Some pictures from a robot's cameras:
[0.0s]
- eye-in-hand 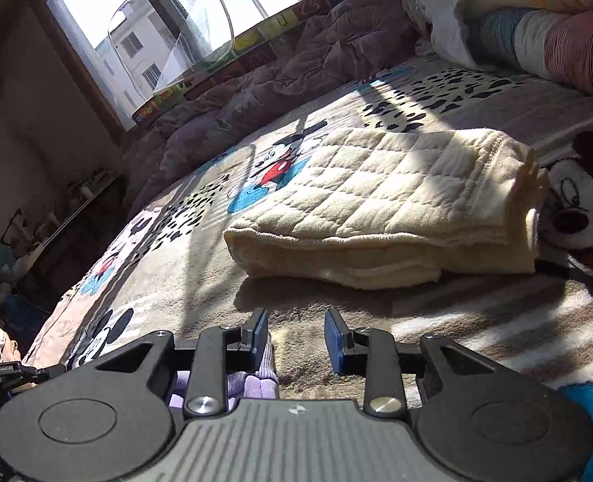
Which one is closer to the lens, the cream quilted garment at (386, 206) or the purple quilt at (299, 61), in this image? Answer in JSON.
{"value": "cream quilted garment"}
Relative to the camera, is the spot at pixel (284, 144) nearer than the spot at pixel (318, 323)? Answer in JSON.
{"value": false}
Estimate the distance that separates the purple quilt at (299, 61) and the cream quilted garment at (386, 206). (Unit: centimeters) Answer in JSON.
{"value_cm": 114.3}
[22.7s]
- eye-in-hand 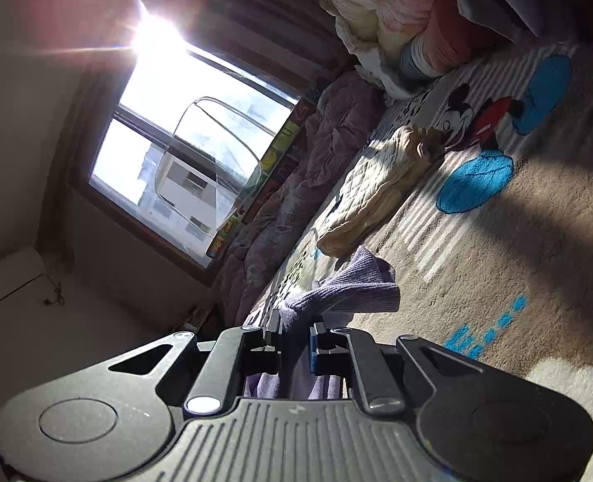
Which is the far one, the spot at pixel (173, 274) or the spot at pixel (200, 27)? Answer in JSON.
{"value": "spot at pixel (173, 274)"}
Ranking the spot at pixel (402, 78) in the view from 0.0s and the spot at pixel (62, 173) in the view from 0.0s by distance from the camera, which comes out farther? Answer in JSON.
{"value": "spot at pixel (62, 173) in the view from 0.0s"}
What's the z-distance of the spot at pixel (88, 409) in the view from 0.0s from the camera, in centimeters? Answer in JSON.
{"value_cm": 4.6}
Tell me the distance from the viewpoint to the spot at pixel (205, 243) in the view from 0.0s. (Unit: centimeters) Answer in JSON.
{"value_cm": 45.4}
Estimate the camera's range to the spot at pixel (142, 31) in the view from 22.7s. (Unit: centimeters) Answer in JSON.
{"value_cm": 161.9}
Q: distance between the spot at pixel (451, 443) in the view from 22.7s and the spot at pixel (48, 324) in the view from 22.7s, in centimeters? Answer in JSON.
{"value_cm": 258.4}
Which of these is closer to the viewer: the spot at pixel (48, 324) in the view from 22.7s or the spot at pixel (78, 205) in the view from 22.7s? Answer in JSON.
{"value": "spot at pixel (48, 324) in the view from 22.7s"}
